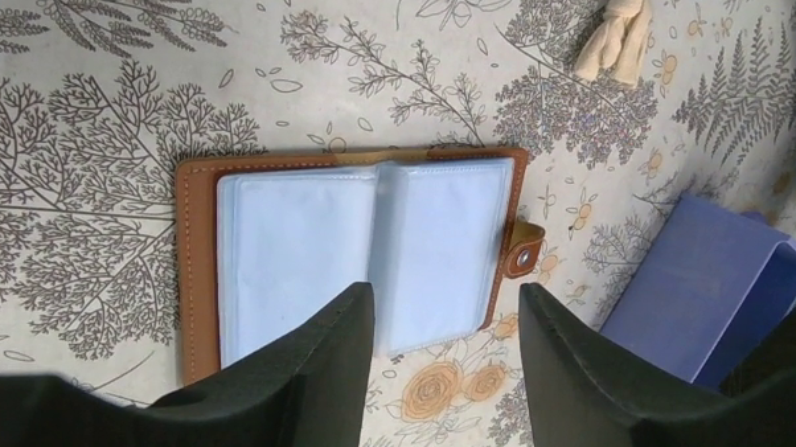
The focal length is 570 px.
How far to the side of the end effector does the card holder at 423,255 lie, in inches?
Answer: 0.5 in to the left
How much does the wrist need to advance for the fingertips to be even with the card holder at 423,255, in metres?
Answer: around 0.070 m
